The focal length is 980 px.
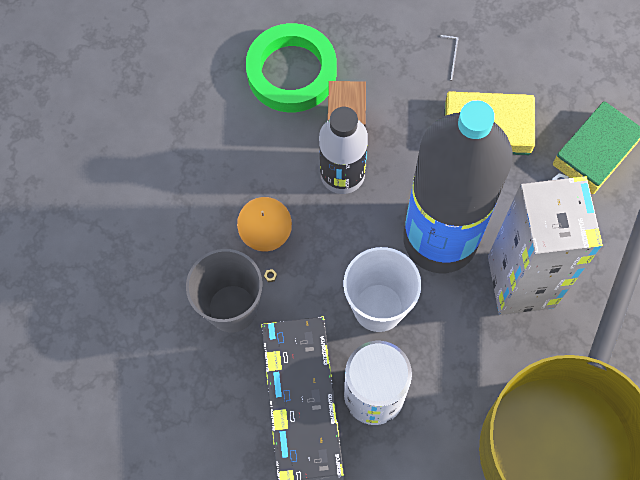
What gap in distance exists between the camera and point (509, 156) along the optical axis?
92.1 cm

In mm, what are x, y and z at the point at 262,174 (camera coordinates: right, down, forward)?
(-69, -79, 1180)

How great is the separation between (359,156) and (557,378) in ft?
1.076

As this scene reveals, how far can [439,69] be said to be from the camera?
4.020 ft

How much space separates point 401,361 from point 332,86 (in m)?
0.349

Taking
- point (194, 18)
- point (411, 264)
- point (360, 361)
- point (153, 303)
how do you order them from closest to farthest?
1. point (360, 361)
2. point (411, 264)
3. point (153, 303)
4. point (194, 18)

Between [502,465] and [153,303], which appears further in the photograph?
[153,303]

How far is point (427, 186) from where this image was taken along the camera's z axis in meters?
0.940

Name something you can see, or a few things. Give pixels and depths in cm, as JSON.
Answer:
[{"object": "can", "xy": [376, 382], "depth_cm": 96.9}, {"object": "bottle", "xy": [456, 187], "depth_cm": 91.1}]

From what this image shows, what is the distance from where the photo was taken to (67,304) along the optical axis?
1.128 metres

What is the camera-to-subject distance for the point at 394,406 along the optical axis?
992 millimetres

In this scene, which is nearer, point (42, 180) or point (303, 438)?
point (303, 438)

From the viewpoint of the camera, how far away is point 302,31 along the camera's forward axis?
1219mm

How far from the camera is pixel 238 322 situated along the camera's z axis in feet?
3.443

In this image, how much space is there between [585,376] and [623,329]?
0.303ft

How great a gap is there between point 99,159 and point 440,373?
0.480 meters

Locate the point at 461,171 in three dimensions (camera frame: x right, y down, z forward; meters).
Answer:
(0.129, -0.063, 0.898)

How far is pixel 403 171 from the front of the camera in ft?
3.868
